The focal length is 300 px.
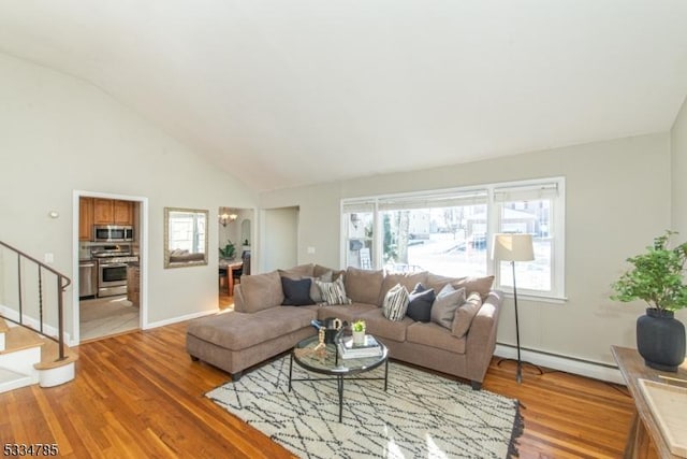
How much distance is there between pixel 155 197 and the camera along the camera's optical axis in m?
4.64

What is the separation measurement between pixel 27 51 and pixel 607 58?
565 cm

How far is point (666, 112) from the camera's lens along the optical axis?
99.4 inches

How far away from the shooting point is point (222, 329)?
2979mm

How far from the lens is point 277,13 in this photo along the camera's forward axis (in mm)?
2322

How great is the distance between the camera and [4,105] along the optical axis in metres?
3.40

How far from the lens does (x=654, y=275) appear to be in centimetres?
175

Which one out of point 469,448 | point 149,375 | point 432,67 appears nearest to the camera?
point 469,448

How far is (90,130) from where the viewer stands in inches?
159

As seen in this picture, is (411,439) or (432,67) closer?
(411,439)

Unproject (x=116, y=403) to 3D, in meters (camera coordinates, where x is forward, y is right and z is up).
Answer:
(2.50, -1.92, -1.47)

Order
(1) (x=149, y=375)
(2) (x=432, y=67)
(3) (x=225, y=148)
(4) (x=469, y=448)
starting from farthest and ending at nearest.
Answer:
(3) (x=225, y=148), (1) (x=149, y=375), (2) (x=432, y=67), (4) (x=469, y=448)

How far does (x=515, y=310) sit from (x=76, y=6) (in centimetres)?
508

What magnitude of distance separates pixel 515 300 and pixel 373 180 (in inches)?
101

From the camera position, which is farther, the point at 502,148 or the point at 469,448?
the point at 502,148

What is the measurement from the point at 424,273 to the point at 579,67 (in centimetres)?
256

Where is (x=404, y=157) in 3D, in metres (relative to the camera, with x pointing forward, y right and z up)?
(3.97, 0.81, 0.96)

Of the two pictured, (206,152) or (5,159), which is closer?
(5,159)

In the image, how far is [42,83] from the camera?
364cm

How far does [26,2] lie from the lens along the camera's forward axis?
2607 mm

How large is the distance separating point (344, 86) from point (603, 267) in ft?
10.4

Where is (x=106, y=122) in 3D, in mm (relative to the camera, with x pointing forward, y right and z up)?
(4168, -3333, 1512)

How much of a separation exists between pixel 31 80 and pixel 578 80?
5789 millimetres
